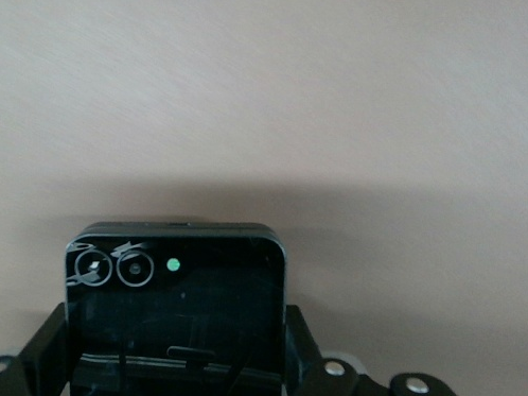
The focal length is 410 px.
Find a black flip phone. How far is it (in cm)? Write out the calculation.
Location: (176, 307)
Edges: (67, 318), (283, 318)
Size in the image = 283 - 67 = 216 px
Actual size ≈ 7.0 cm
Distance = focal length * actual size / size in the image = 410 * 7.0 / 216 = 13.3 cm
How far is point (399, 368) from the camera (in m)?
0.171
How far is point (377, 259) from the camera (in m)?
0.168
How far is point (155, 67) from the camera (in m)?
0.162
